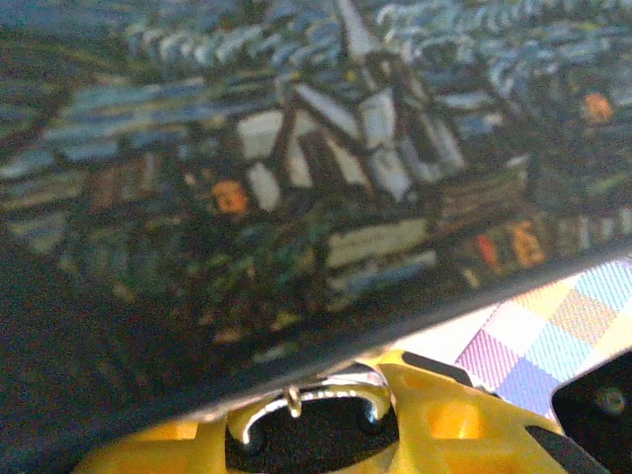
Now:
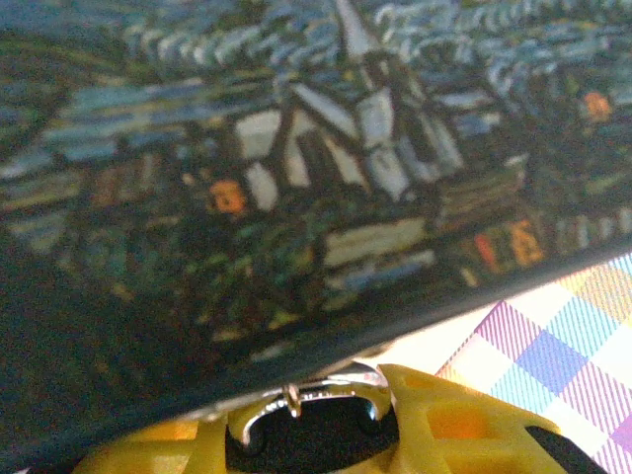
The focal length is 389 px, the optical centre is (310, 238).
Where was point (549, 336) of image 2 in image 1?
[527, 363]
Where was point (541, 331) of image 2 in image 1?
[520, 358]
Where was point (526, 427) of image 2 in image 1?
on the gripper
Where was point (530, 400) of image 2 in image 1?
hidden
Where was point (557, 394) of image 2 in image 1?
hidden
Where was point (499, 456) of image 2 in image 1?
on the gripper
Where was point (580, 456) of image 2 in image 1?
on the gripper
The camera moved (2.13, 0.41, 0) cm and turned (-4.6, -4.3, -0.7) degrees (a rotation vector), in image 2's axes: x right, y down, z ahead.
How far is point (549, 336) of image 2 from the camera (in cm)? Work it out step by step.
In image 1: (527, 363)
Lens distortion: small
Corrected for the turn = (527, 363) rotated by (4.6, 4.3, 0.7) degrees = (560, 337)
Parallax in x = 560 - 549 = 11 px
Pixels from centre = 560 - 310 = 250 px
Depth = (focal length * move right - pixels from centre * move ahead) / parallax = (389 * 2.13 - 250 * 0) / 11 = (828.57 - 0) / 11 = 828.57 / 11 = 75.3 cm
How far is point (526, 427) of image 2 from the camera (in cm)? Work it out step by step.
In image 1: it moves with the camera, so can't triangulate
Depth by eye: about 6.2 cm
